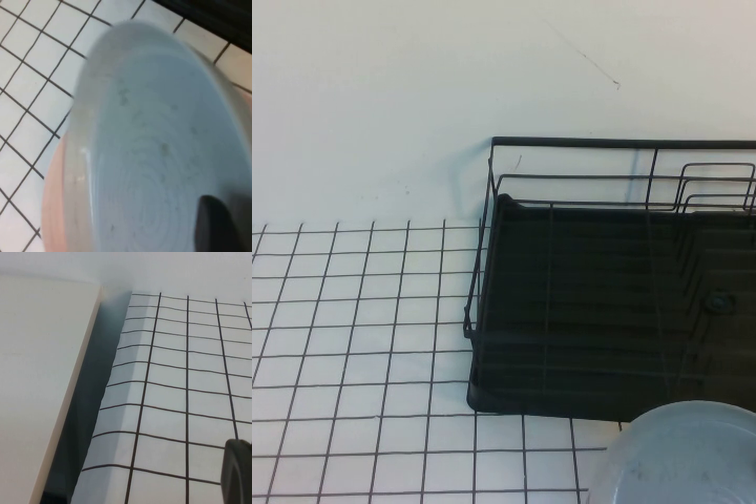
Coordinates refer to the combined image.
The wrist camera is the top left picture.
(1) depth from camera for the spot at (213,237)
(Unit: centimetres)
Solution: 8.5 centimetres, roughly.
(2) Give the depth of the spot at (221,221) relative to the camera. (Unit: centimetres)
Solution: About 9.3 centimetres from the camera.
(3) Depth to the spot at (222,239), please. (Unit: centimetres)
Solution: Estimated at 8.4 centimetres.
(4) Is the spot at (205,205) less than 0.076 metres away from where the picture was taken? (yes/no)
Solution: No.
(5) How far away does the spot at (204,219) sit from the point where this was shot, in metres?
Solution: 0.097 metres, roughly.
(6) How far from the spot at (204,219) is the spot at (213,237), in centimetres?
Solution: I get 1.2 centimetres.
